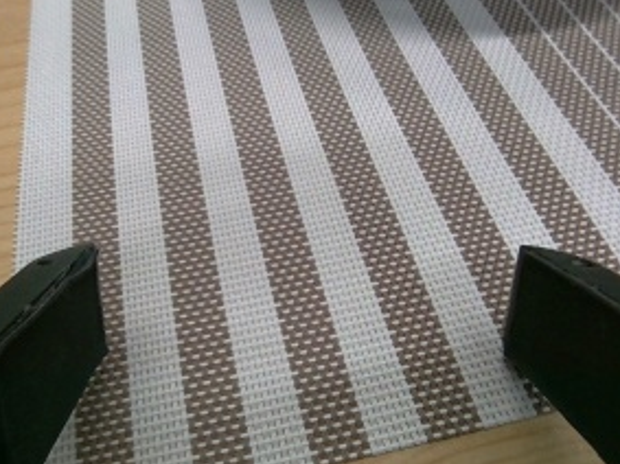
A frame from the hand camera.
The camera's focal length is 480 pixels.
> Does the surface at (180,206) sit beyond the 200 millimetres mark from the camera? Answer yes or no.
No
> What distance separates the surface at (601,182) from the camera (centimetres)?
12.7 centimetres
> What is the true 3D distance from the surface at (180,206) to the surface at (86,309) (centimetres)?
4.5 centimetres
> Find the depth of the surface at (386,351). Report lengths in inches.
4.0 inches
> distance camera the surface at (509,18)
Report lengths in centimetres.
16.0 centimetres
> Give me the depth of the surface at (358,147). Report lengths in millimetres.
130 millimetres
